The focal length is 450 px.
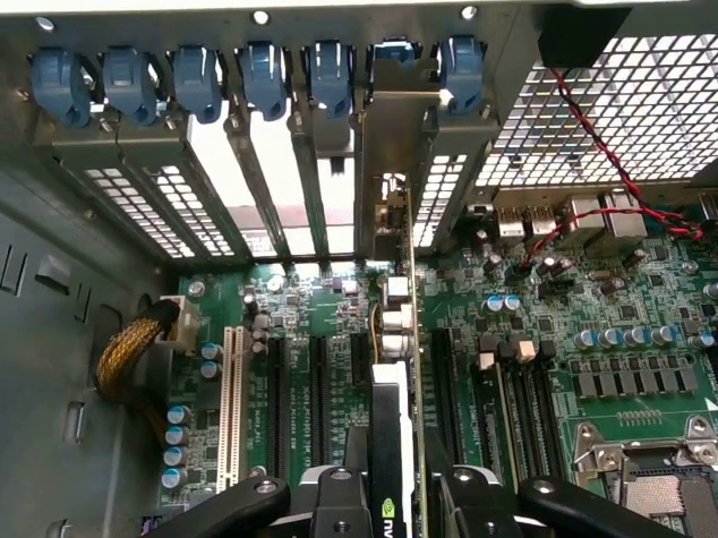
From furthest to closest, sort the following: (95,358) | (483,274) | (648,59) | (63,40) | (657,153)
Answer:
(483,274), (657,153), (95,358), (648,59), (63,40)

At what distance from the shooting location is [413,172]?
0.17m

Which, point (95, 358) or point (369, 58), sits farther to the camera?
point (95, 358)

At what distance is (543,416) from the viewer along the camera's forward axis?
213mm

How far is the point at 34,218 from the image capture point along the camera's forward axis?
141mm

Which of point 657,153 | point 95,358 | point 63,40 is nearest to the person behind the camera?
point 63,40

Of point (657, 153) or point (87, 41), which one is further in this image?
point (657, 153)

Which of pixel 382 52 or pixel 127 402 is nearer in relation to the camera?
pixel 382 52

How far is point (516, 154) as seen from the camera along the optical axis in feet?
0.64

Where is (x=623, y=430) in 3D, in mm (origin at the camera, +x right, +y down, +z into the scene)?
(128, 79, 213)

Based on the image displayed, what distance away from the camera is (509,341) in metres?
0.22

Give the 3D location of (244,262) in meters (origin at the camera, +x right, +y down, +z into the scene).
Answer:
(-0.061, -0.004, 0.239)

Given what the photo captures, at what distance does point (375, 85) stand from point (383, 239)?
3.28 inches

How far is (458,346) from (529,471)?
0.07 metres

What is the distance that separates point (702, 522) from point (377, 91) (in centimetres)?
23.4

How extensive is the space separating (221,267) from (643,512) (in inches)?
9.28

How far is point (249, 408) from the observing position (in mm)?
215

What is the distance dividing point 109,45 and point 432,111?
0.10 metres

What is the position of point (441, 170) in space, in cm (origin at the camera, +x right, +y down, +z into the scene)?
(3.1, -3.7, 16.6)

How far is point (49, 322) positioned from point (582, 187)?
9.24 inches

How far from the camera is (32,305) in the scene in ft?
0.45

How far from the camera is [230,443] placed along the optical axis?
0.20 m

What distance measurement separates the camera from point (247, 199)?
7.15 inches
